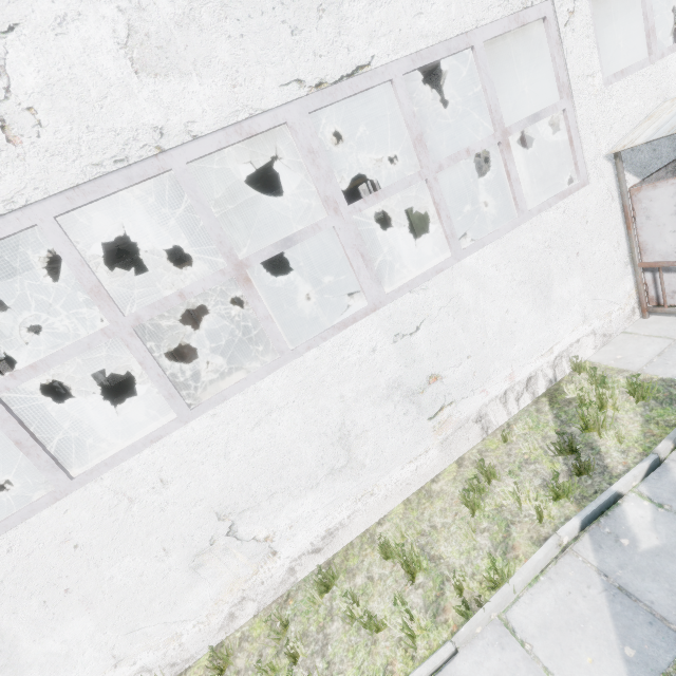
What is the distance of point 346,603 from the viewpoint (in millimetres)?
4000

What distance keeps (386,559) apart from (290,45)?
19.5 ft

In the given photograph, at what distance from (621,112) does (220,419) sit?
24.3ft

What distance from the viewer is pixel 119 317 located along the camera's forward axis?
11.1ft

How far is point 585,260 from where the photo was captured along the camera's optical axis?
216 inches

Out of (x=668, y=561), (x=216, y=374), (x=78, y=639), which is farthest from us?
(x=216, y=374)

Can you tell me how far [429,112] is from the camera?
1358 centimetres

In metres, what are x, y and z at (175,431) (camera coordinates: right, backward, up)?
(-1.78, -3.70, -1.02)

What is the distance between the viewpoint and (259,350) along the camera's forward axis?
10.4 meters

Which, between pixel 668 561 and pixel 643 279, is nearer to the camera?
pixel 668 561

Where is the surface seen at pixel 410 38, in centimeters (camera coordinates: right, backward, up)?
(84, -393, 348)

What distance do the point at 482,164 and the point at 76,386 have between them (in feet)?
110

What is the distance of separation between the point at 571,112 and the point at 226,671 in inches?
341

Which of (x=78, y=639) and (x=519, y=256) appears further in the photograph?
(x=519, y=256)

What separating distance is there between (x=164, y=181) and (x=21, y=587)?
9750 millimetres

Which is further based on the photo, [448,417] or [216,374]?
[216,374]

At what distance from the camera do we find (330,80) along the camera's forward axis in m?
3.69

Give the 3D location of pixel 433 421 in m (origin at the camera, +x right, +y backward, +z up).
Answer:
(1.39, -4.91, -1.22)

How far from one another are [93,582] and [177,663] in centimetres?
158

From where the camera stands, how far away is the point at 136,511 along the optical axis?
12.1 feet

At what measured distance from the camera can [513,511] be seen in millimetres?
4082

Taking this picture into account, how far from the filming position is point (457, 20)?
161 inches

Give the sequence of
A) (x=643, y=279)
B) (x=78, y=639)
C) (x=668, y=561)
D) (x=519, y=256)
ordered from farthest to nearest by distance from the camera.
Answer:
(x=643, y=279) > (x=519, y=256) > (x=78, y=639) > (x=668, y=561)
